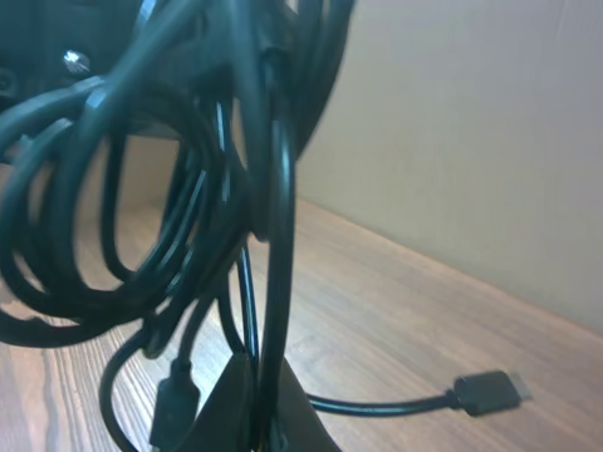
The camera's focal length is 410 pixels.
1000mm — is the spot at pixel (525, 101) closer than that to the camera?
Yep.
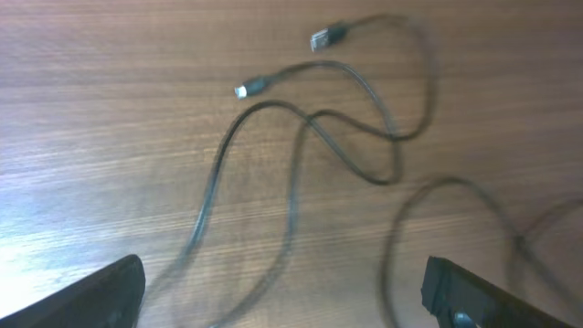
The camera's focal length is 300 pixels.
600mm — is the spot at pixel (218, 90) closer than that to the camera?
Yep.
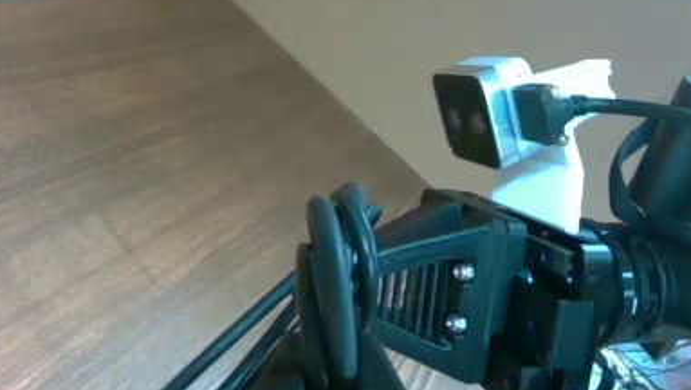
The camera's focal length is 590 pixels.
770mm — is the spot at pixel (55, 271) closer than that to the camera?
Yep.
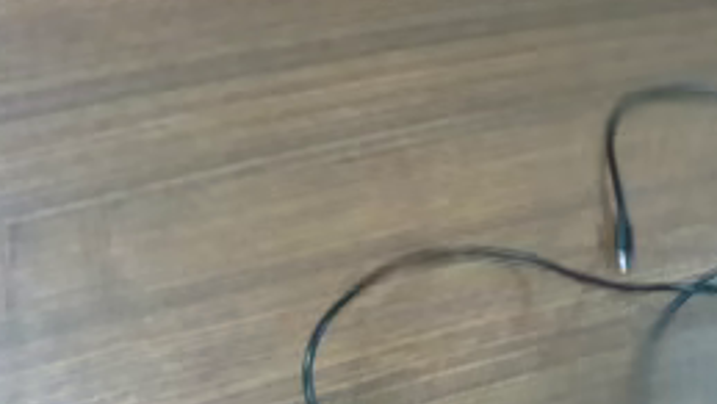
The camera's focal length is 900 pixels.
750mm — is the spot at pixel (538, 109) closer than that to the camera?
Yep.
